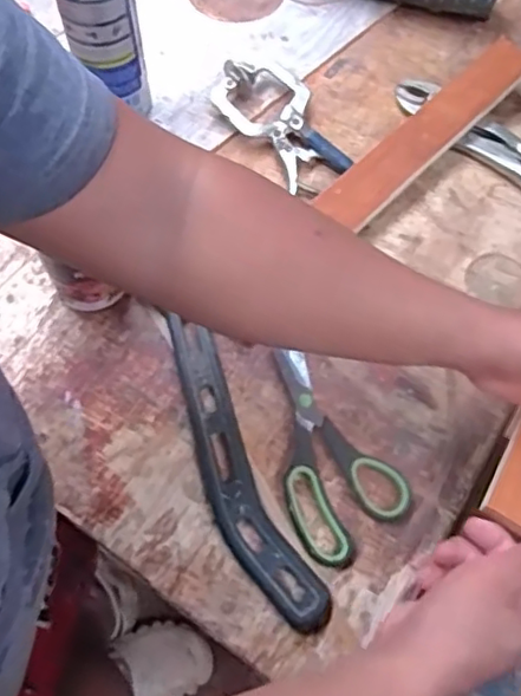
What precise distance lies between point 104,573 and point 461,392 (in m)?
0.789

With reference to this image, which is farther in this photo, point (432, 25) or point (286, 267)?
point (432, 25)

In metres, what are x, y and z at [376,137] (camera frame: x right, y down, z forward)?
(0.117, -0.213, 0.655)

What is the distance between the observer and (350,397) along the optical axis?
548 mm

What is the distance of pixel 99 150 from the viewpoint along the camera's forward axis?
0.313 m

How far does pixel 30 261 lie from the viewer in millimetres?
590

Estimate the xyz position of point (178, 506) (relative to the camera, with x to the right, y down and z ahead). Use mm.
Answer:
(-59, 113, 512)

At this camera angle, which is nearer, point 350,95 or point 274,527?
point 274,527

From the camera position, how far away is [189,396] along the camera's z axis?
0.538 metres

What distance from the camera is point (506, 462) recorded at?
1.552ft

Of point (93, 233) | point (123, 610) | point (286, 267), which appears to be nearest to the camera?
point (93, 233)

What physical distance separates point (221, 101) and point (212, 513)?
15.11 inches

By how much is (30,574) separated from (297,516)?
0.194 meters

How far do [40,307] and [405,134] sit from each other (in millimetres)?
370

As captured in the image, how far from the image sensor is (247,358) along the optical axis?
1.833ft

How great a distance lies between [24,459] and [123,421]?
0.160 m

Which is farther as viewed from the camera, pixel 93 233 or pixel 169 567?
pixel 169 567

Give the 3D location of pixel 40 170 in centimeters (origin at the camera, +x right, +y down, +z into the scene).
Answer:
(-9.9, -8.1, 30.1)

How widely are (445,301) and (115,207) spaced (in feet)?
0.728

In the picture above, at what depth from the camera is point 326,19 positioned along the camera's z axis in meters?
0.721

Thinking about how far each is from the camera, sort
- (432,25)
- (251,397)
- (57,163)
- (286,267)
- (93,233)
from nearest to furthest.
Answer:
1. (57,163)
2. (93,233)
3. (286,267)
4. (251,397)
5. (432,25)

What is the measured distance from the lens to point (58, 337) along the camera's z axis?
1.851 ft

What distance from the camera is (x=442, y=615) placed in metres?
0.394
